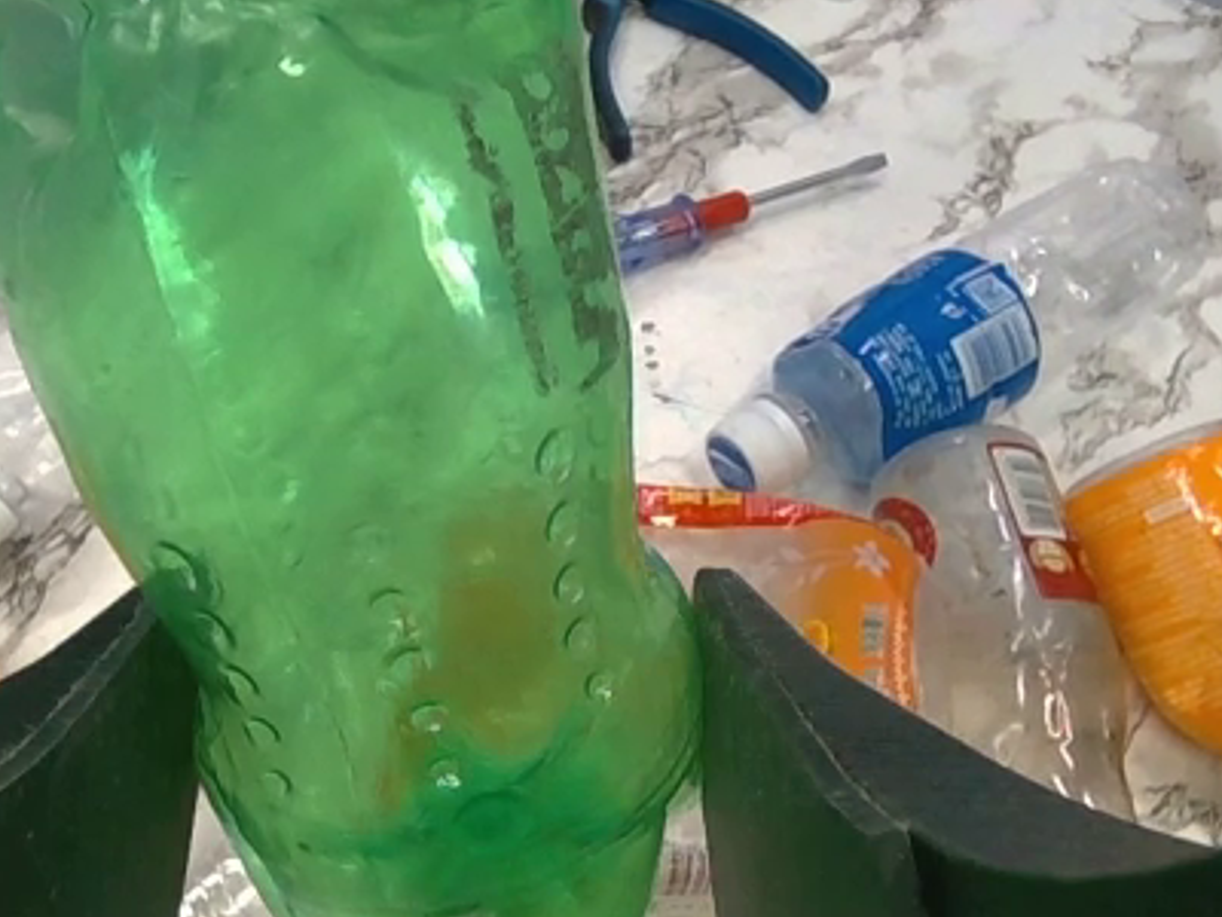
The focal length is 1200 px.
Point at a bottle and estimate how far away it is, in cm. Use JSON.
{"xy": [258, 19], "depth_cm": 8.7}
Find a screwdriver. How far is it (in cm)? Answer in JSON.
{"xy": [658, 233], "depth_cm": 48.6}
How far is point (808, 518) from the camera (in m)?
0.353
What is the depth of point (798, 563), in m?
0.343
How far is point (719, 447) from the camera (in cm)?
40.3
